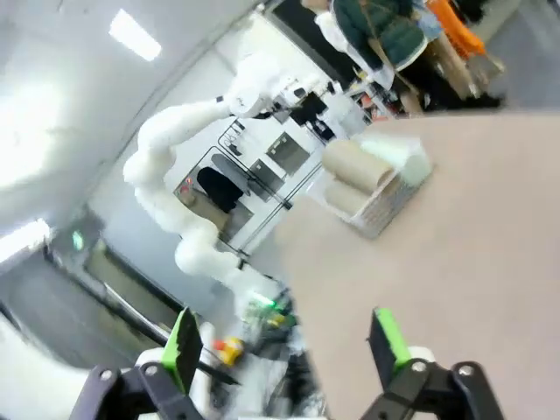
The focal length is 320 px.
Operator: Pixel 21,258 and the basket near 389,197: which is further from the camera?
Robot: Pixel 21,258
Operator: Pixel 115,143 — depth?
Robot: 3.44m
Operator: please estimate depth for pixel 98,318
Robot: 3.03m
